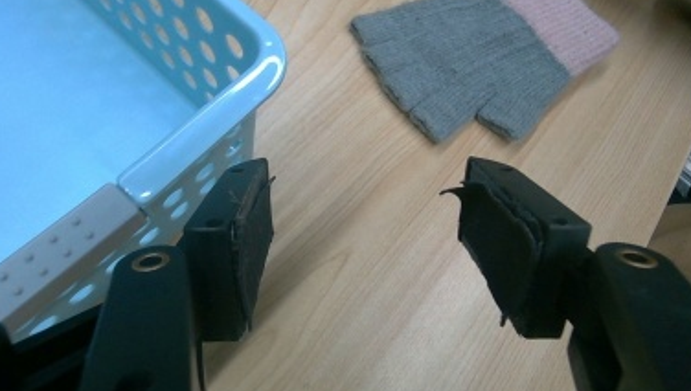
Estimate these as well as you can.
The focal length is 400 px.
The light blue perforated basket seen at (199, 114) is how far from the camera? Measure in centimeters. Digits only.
11

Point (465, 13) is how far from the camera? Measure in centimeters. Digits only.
25

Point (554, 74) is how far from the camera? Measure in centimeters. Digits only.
25

